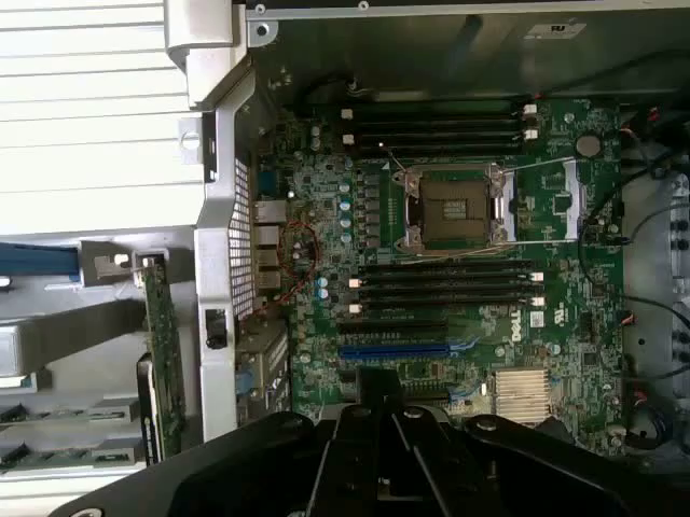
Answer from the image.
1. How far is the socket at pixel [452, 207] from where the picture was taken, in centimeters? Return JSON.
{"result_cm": 35.8}
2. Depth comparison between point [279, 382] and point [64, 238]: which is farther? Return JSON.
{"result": "point [64, 238]"}
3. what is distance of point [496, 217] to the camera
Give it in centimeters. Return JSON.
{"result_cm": 35.7}
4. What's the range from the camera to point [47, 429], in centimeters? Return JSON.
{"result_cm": 36.6}
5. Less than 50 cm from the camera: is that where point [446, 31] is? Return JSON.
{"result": true}
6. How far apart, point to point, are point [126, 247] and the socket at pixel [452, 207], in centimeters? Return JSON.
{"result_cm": 28.3}
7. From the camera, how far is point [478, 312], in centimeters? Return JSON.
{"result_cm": 36.4}
